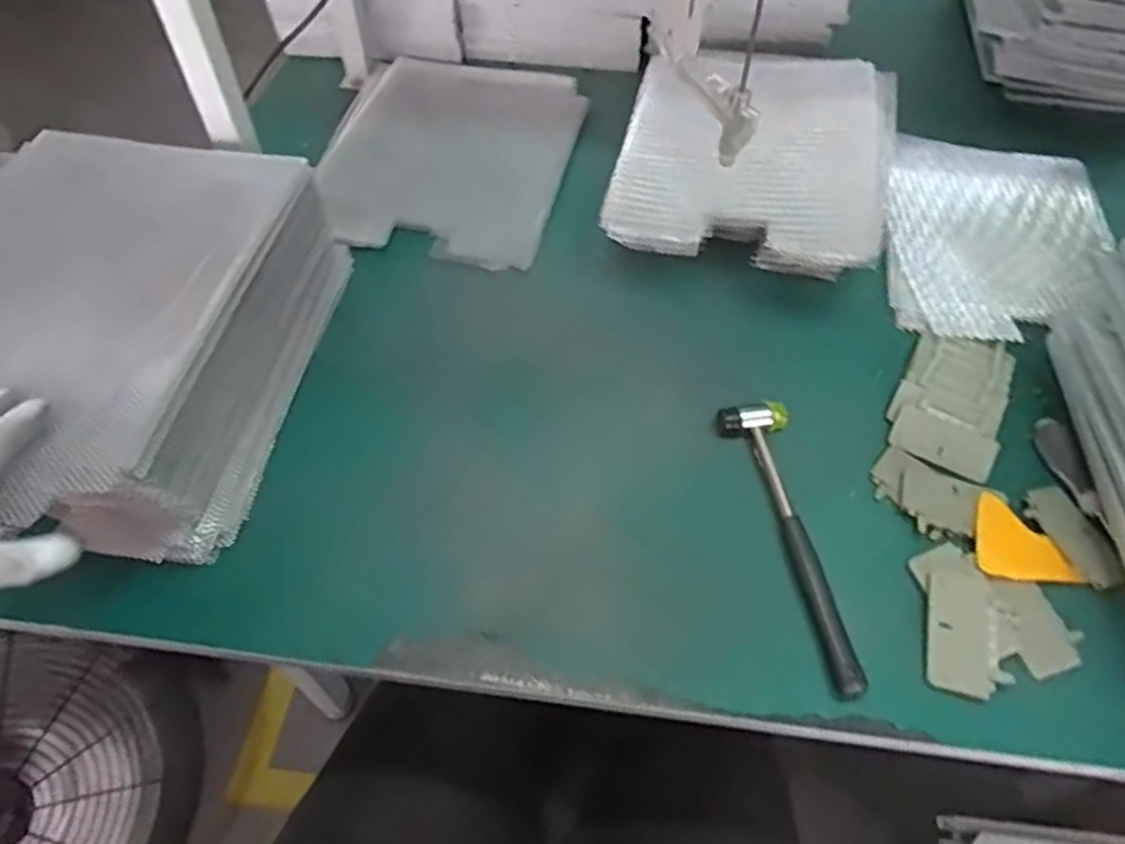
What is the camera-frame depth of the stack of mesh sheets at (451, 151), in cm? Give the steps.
Edge pixels: (317, 164), (568, 164)
Physical size parallel to the image plane ≈ 31.3 cm
Size in pixels = 568 - 317 = 251 px
Focal length ≈ 730 px
Distance = focal length × physical size / size in pixels = 730 × 31.3 / 251 = 91.0 cm
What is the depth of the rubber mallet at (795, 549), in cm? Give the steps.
Edge pixels: (736, 406), (865, 691)
Physical size parallel to the image plane ≈ 25.6 cm
Size in pixels = √((865 - 736)² + (691 - 406)²) = 313 px
Distance = focal length × physical size / size in pixels = 730 × 25.6 / 313 = 59.7 cm
